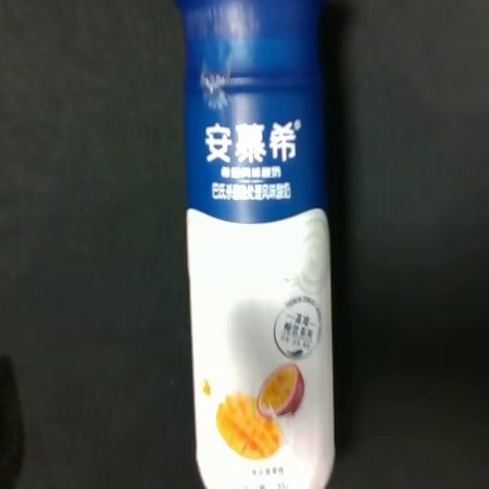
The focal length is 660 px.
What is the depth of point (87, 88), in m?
0.242
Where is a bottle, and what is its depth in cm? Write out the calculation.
Position in the image: (256, 222)
Edge pixels: (186, 229), (327, 227)
Size in the image = √((327 - 186)² + (229 - 227)²) = 141 px
Actual size ≈ 4.7 cm
Depth = focal length · actual size / size in the image = 660 · 4.7 / 141 = 22.0 cm
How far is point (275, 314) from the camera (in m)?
0.216
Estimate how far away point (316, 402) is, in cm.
22.7
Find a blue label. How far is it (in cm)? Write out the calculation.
Position in the image: (254, 143)
Edge pixels: (187, 159), (323, 154)
Size in the image = √((323 - 187)² + (159 - 154)²) = 136 px
Actual size ≈ 4.5 cm
Depth = focal length · actual size / size in the image = 660 · 4.5 / 136 = 21.8 cm
